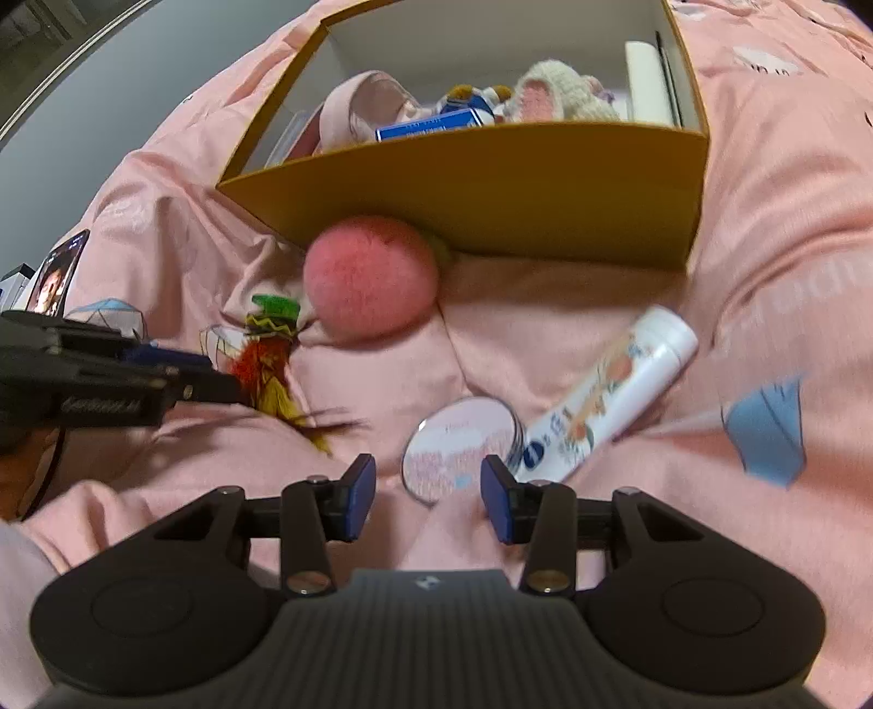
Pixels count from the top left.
> Quick one: the pink ball narrower than 19 centimetres? Answer yes or no.
Yes
> If you use the white roll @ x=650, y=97 as a reference, is the pink ball on the left or the right in the photo?
left
> In this photo, would you say the white roll is down or up from the pink ball?
up
